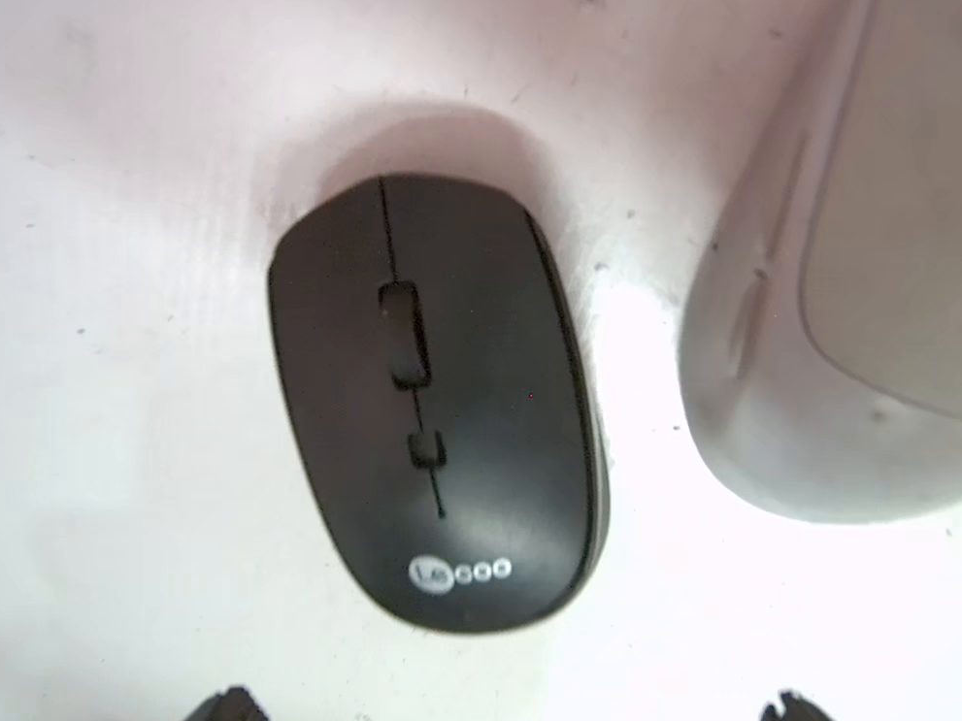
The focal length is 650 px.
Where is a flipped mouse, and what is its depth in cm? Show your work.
Location: (427, 352)
Edges: (382, 176), (495, 630)
Apparent size = sqrt((495 - 382)**2 + (630 - 176)**2) = 468 px
True size ~ 8.8 cm
Distance = focal length * true size / apparent size = 650 * 8.8 / 468 = 12.2 cm
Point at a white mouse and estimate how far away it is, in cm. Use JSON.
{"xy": [951, 272], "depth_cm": 8.5}
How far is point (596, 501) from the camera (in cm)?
12.6
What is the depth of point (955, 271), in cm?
8.5
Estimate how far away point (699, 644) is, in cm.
17.7
